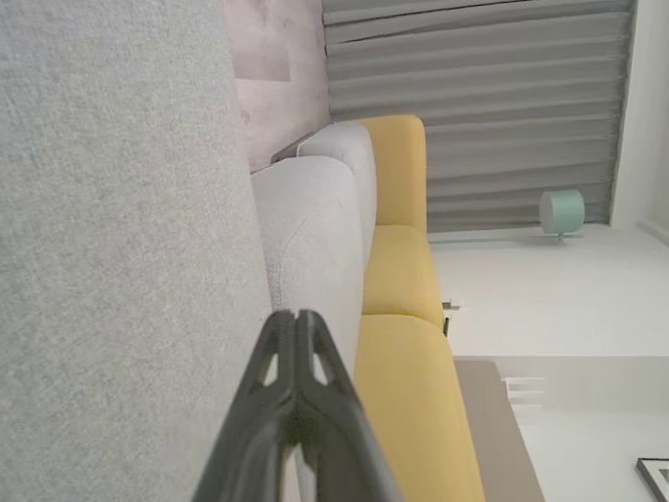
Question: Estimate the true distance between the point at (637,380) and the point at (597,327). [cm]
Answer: Approximately 28.8 cm

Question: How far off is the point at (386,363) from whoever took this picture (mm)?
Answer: Approximately 1434 mm

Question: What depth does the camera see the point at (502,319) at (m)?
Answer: Approximately 2.295 m

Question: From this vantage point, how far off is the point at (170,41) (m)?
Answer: Approximately 0.254 m

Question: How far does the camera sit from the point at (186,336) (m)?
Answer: Approximately 0.236 m

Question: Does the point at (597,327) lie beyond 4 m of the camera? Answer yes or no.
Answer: No

